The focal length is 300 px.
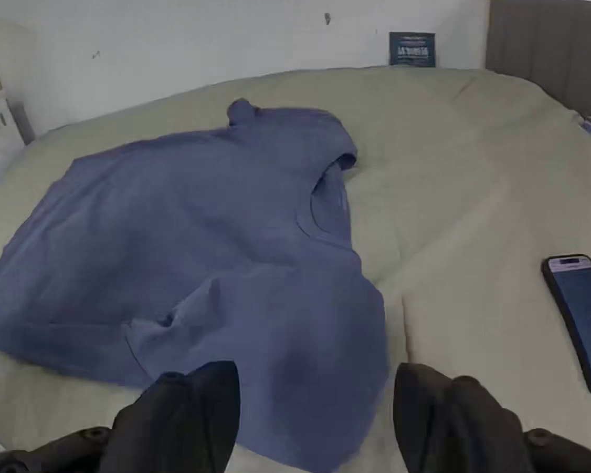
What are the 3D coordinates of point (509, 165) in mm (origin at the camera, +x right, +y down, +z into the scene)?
(300, -101, 341)

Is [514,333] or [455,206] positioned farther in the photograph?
[455,206]

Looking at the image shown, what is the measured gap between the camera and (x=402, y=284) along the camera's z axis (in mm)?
251

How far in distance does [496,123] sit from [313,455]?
1.827 feet

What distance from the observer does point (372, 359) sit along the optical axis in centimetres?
19.6

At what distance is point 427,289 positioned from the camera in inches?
9.53

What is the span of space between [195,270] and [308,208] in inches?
5.41

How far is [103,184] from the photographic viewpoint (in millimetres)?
441

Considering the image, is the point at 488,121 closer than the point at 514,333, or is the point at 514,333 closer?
the point at 514,333

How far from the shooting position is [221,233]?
31.9cm

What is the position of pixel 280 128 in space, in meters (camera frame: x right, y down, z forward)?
(-0.025, -0.170, 0.451)

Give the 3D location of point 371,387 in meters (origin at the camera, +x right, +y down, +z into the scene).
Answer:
(0.050, 0.103, 0.183)

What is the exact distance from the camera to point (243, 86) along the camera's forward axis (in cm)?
87.5

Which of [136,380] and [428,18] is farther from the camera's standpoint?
[428,18]

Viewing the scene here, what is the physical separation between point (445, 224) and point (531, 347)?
0.155 metres

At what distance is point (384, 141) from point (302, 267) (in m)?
0.274

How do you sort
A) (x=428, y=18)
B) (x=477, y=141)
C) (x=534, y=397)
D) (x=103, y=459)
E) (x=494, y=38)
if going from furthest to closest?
1. (x=428, y=18)
2. (x=494, y=38)
3. (x=477, y=141)
4. (x=534, y=397)
5. (x=103, y=459)

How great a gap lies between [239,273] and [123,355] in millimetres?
135

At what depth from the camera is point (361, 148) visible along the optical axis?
42.5cm

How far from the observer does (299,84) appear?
0.781 meters

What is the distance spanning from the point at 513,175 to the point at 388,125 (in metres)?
0.228

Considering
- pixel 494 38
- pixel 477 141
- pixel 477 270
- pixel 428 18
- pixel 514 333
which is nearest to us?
pixel 514 333

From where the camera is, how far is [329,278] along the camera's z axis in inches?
9.75
